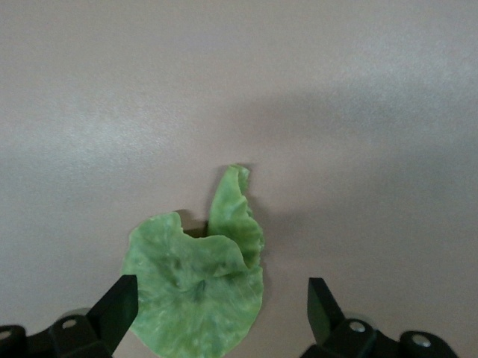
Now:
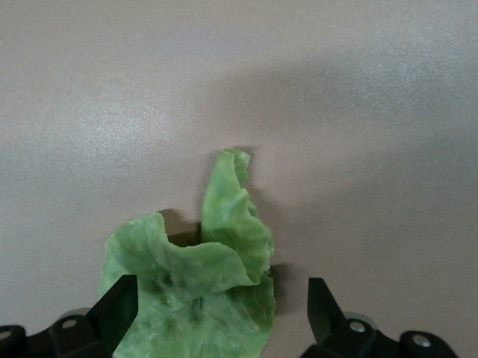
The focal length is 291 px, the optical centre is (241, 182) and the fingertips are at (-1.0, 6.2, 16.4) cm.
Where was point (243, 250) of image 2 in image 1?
[240, 243]
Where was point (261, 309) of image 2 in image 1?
[252, 291]
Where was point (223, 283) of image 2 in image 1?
[225, 268]
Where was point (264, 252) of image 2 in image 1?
[257, 246]
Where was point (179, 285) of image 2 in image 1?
[188, 269]
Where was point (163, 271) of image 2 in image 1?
[175, 259]
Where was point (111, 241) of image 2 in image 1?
[135, 233]
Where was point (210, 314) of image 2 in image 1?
[211, 295]
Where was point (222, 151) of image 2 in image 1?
[229, 167]
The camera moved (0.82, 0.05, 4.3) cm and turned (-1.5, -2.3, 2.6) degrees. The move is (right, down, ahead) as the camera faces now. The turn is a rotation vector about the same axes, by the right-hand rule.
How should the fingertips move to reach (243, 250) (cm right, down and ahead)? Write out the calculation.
Match in image 1: (240, 243)
Lens distortion: small
With the camera's turn undone = (240, 243) rotated by (1.5, 2.3, -2.6) degrees = (254, 235)
Disparity in y = 235 - 250 = -15 px
Pixels from centre = 235 - 182 = 53 px
Depth = (focal length * move down - pixels from centre * move ahead) / disparity = (291 * 0.05 - 53 * 4.3) / (-15) = (14.55 - 227.9) / (-15) = -213.35 / (-15) = 14.2 cm
Right of the camera = (x - centre x) * depth / focal length = (243 - 241) * 14.2 / 291 = 0.1 cm
Down from the camera = (y - centre y) * depth / focal length = (250 - 182) * 14.2 / 291 = 3.3 cm
From the fingertips = (right, down, depth) - fingertips = (0.1, 3.3, 14.2) - (-1.0, 6.2, 16.4) = (1.1, -2.9, -2.2) cm
Would the fingertips close on that exact spot? no
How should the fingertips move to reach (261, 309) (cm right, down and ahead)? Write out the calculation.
Match in image 1: (252, 291)
Lens distortion: small
With the camera's turn undone = (252, 291) rotated by (1.5, 2.3, -2.6) degrees = (268, 282)
Disparity in y = 282 - 309 = -27 px
Pixels from centre = 282 - 182 = 100 px
Depth = (focal length * move down - pixels from centre * move ahead) / disparity = (291 * 0.05 - 100 * 4.3) / (-27) = (14.55 - 430) / (-27) = -415.45 / (-27) = 15.4 cm
Right of the camera = (x - centre x) * depth / focal length = (261 - 241) * 15.4 / 291 = 1.1 cm
Down from the camera = (y - centre y) * depth / focal length = (309 - 182) * 15.4 / 291 = 6.7 cm
From the fingertips = (right, down, depth) - fingertips = (1.1, 6.7, 15.4) - (-1.0, 6.2, 16.4) = (2.1, 0.5, -1.0) cm
Would the fingertips close on that exact spot? maybe
